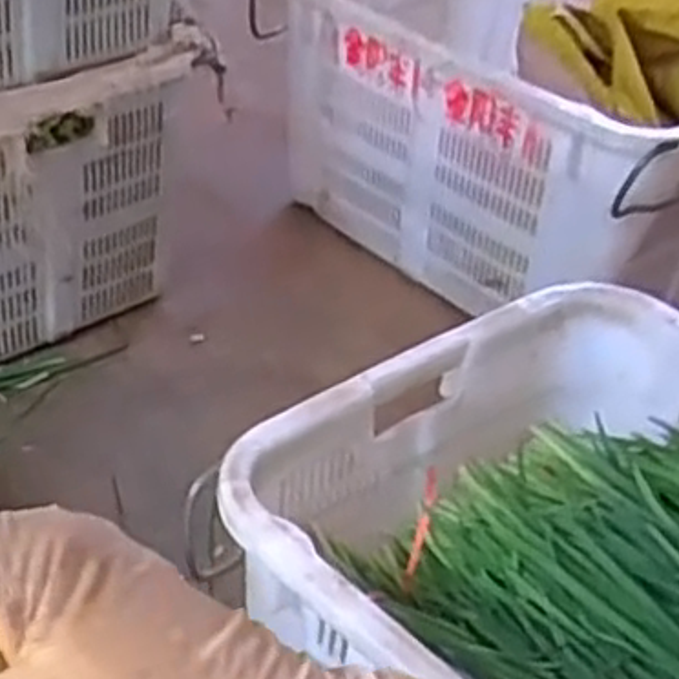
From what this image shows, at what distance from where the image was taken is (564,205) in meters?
1.402

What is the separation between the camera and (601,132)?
51.59 inches

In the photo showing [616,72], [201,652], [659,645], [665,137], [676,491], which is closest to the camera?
[201,652]

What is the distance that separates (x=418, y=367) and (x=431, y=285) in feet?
2.309

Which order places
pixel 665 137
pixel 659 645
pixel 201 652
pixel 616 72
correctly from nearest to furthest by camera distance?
pixel 201 652, pixel 659 645, pixel 665 137, pixel 616 72

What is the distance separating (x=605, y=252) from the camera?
1.394 meters

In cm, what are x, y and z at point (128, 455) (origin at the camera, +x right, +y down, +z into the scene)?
(-24.8, 13.6, 130.6)

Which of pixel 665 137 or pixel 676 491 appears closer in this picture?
pixel 676 491

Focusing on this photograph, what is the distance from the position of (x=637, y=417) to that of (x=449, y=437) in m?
0.173

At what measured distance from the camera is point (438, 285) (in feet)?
5.350

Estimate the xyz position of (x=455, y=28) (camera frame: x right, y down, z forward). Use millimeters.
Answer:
(176, -479, 1895)

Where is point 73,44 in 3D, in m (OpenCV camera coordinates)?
(-0.294, -0.320, 1.281)

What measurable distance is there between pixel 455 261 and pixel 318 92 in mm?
313

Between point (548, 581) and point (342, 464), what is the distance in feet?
0.628

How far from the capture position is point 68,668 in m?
0.220

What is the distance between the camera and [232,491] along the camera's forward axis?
78.7 cm

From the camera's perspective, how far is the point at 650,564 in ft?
2.781

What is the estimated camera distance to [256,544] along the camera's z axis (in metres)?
0.759

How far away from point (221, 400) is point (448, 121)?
0.448 meters

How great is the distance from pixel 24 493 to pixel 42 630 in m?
1.076

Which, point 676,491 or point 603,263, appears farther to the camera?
point 603,263

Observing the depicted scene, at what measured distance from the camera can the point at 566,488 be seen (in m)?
0.926
